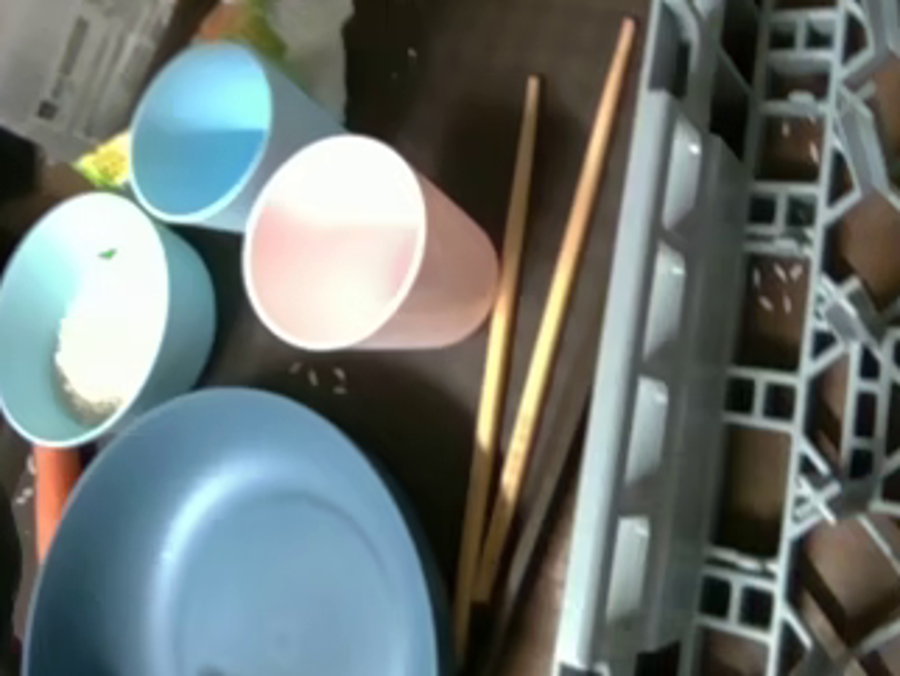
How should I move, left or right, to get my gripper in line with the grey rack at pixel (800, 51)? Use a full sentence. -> Horizontally, the grey rack is offset from the gripper to the right.
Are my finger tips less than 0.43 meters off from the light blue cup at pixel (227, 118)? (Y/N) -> Y
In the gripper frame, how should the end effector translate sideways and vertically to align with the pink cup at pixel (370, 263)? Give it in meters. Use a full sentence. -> The in-plane displacement from the gripper axis to the pink cup at pixel (370, 263) amounts to 0.043 meters left and 0.092 meters down.
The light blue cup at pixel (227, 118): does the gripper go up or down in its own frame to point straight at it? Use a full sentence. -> In the gripper's frame, pointing straight at the light blue cup at pixel (227, 118) requires the gripper to move down.
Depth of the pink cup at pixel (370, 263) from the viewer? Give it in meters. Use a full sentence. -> The range from the camera to the pink cup at pixel (370, 263) is 0.350 meters.
